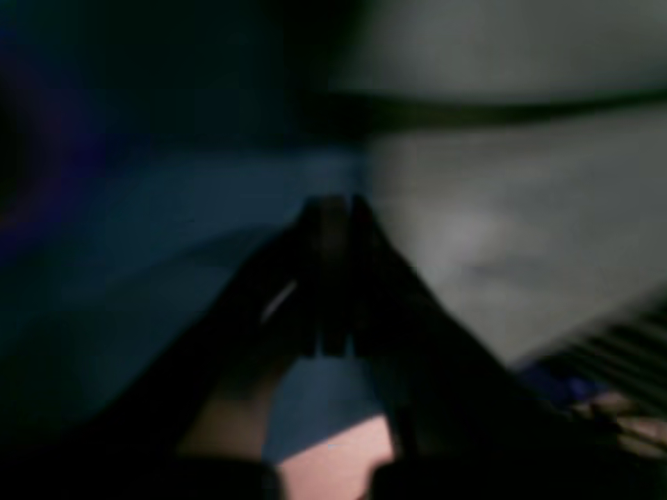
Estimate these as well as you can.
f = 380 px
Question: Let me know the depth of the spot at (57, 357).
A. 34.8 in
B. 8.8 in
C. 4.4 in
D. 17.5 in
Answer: C

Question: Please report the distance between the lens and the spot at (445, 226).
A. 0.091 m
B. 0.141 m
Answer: B

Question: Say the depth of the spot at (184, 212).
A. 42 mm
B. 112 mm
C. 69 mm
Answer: B

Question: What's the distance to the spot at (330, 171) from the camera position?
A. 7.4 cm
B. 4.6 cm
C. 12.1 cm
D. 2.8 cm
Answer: C

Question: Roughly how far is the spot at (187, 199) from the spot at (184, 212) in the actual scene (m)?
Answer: 0.004 m

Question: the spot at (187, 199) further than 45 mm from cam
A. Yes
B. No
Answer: A

